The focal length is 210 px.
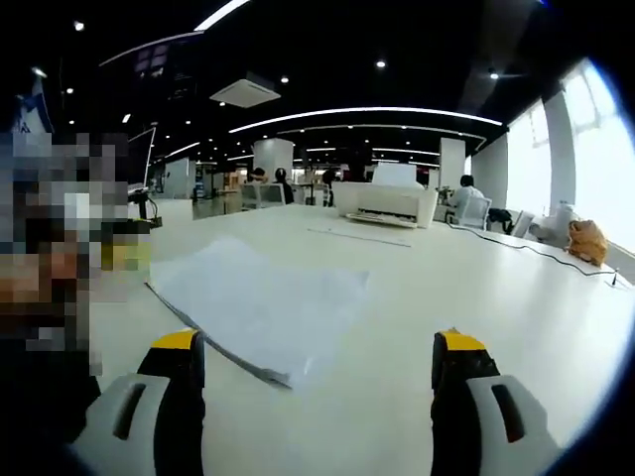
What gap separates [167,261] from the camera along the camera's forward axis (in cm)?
30.1

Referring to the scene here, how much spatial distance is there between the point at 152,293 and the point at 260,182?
135.15 inches

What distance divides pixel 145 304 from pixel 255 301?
14.2cm

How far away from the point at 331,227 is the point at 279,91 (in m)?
3.446

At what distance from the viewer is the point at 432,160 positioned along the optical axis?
4897mm

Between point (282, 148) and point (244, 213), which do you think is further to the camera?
point (282, 148)

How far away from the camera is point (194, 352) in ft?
0.243

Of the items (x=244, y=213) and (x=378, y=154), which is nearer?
(x=244, y=213)

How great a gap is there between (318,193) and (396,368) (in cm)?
459.9

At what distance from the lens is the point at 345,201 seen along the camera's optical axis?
0.852 metres

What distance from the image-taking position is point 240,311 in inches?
7.76

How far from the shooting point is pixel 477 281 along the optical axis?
0.903 feet

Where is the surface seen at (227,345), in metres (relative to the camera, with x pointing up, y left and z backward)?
(-0.087, 0.075, -0.147)

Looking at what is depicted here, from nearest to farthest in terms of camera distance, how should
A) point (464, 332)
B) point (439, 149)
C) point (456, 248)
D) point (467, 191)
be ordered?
point (464, 332), point (456, 248), point (467, 191), point (439, 149)

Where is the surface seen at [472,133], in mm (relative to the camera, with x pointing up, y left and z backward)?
(2710, -3889, -3646)

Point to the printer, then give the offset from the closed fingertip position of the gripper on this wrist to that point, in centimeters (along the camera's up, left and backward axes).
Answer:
[387, 203], offset (20.3, -26.4, -66.1)

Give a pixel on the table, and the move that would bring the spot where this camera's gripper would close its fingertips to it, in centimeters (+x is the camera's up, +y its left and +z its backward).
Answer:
[476, 288], offset (-1.8, -23.8, -12.5)

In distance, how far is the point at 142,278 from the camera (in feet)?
0.772

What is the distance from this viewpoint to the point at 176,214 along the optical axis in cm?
177.0
